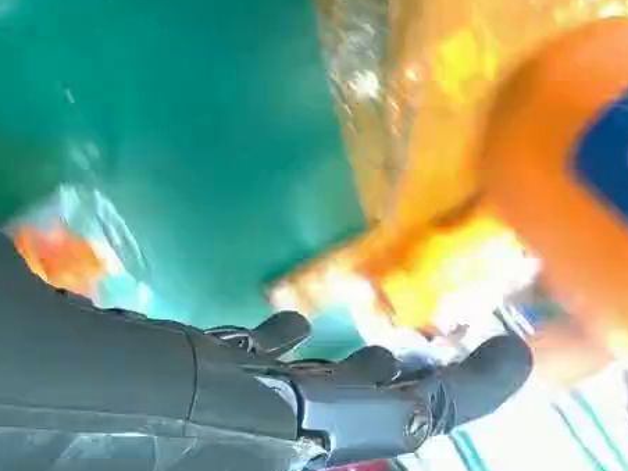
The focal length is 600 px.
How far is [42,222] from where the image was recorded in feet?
0.95

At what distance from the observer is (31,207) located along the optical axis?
0.29 metres

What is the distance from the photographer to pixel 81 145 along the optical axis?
0.27 m

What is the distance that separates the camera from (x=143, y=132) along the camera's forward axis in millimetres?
281

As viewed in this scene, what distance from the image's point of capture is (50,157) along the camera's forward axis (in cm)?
26.9

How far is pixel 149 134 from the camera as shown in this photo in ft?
0.93
